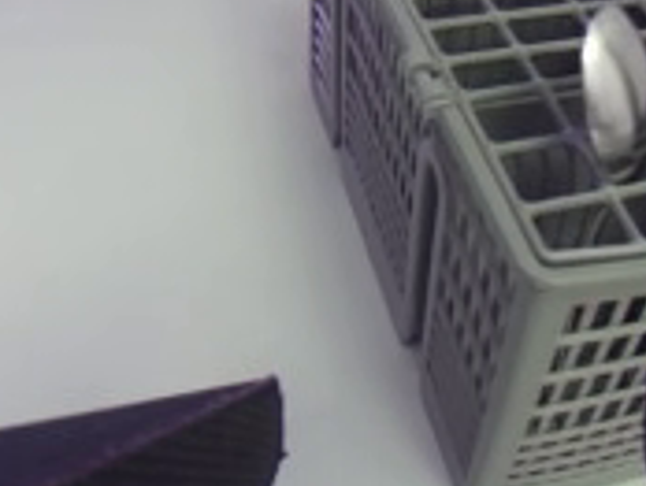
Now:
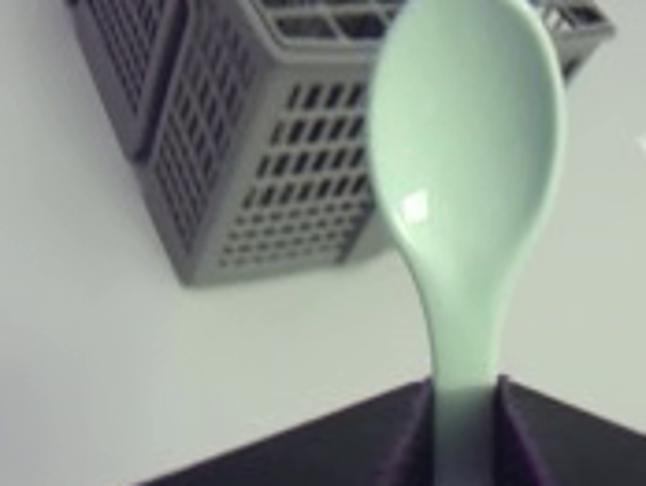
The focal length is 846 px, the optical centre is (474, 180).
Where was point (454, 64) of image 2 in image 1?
moved
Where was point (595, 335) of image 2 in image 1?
out of view
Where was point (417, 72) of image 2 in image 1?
moved
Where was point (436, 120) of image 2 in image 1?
moved
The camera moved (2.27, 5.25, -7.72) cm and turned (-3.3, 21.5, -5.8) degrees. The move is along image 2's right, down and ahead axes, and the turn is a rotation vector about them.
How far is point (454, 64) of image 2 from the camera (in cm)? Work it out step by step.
Match in image 1: it moved, so can't triangulate
Depth ≈ 10.1 cm
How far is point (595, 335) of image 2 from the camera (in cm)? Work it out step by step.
Match in image 1: out of view, so can't triangulate
Depth ≈ 37.5 cm
